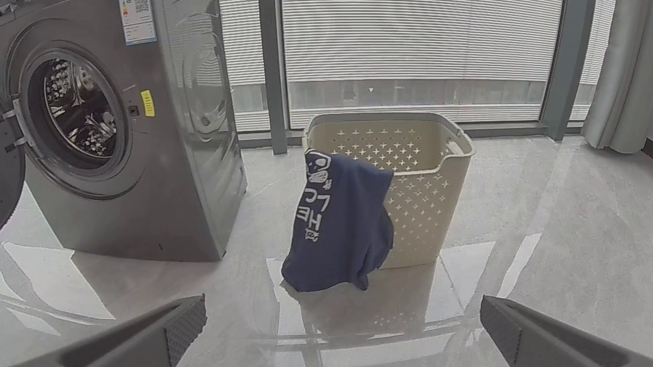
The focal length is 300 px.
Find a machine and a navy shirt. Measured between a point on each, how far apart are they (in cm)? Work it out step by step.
Machine: pixel (101, 52), depth ≈ 48.3 cm
Navy shirt: pixel (340, 225), depth ≈ 60.5 cm
Difference across the image ≈ 59.7 cm
Depth difference = 60.5 − 48.3 = 12.2 cm
Total distance = √(difference across the image² + depth difference²) = √(59.7² + 12.2²) = 60.9 cm
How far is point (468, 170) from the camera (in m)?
1.184
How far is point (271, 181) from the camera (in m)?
1.146
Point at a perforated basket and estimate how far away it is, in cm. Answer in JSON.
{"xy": [427, 152], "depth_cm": 84.4}
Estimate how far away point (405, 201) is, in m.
0.642
